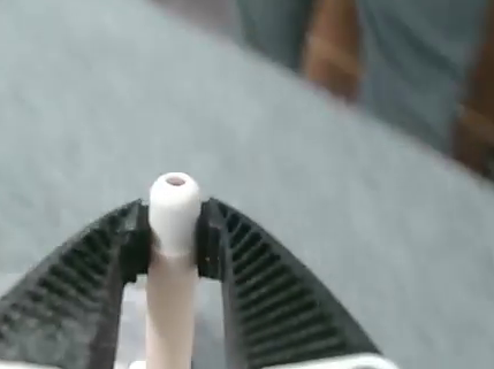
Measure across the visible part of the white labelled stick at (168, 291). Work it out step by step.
Actual span ≈ 1.3 cm
Endpoints: (146, 291), (193, 293)
Span in the image = √((193 - 146)² + (293 - 291)²) = 47 px
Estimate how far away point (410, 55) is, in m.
0.690
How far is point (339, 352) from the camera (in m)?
0.083
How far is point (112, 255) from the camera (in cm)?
10.8
